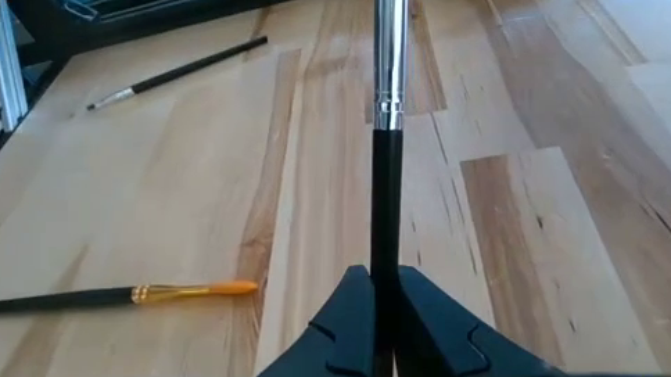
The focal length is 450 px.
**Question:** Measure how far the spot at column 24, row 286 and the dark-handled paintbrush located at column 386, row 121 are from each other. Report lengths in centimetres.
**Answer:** 22 centimetres

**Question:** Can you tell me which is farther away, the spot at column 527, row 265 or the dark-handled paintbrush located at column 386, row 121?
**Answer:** The spot at column 527, row 265

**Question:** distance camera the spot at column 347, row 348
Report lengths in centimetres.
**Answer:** 6 centimetres

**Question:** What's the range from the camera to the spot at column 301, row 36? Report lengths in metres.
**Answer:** 0.33 metres

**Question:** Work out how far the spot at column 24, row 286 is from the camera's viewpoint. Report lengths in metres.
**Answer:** 0.23 metres

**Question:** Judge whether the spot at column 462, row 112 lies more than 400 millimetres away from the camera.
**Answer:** No

